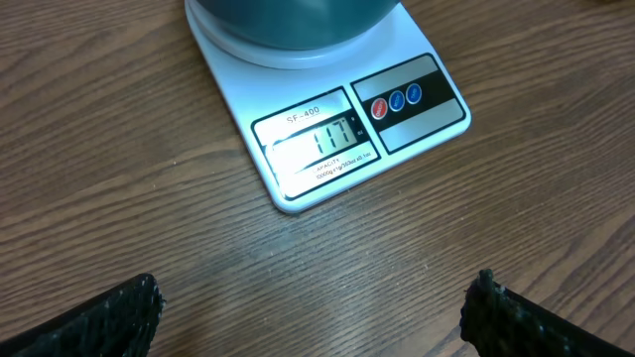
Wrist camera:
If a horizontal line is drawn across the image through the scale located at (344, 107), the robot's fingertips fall below it.
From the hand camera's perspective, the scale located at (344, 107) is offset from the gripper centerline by 21 mm up.
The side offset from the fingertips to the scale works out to 18 mm right.
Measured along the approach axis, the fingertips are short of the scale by 142 mm.
